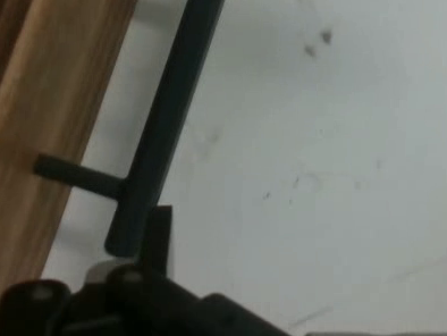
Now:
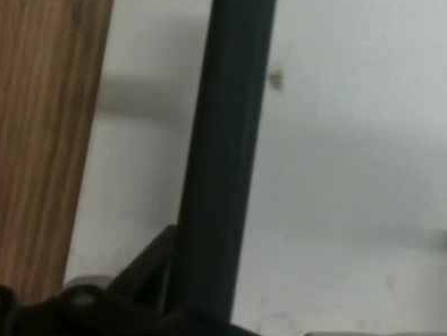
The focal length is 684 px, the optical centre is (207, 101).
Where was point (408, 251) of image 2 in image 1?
[391, 147]
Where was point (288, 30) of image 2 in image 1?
[338, 8]
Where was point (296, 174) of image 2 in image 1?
[330, 94]
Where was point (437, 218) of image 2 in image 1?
[410, 131]
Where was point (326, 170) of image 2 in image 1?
[348, 95]
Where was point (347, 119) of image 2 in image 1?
[366, 66]
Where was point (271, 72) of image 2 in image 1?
[324, 32]
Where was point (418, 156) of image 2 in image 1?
[405, 93]
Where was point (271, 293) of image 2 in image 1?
[305, 161]
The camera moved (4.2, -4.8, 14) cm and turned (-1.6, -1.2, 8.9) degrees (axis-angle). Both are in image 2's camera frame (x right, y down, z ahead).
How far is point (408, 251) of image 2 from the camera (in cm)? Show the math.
Same point in image 1: (391, 147)
Lens distortion: small
With the camera's turn undone = (391, 147) rotated by (1.6, 1.2, -8.9) degrees = (410, 98)
Shift in y = 98 - 251 = -153 px
Pixels from centre = 98 - 101 = -3 px
Depth = (focal length × move down - pixels from centre × move ahead) / shift = (684 × (-4.8) - (-3) × 14) / (-153) = (-3283.2 - (-42)) / (-153) = -3241.2 / (-153) = 21.2 cm
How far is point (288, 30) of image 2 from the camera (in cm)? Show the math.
Same point in image 1: (338, 8)
Lens distortion: small
With the camera's turn undone = (338, 8) rotated by (1.6, 1.2, -8.9) degrees = (336, -32)
Shift in y = -32 - 30 = -62 px
Pixels from centre = -32 - 101 = -133 px
Depth = (focal length × move down - pixels from centre × move ahead) / shift = (684 × (-4.8) - (-133) × 14) / (-62) = (-3283.2 - (-1862)) / (-62) = -1421.2 / (-62) = 22.9 cm
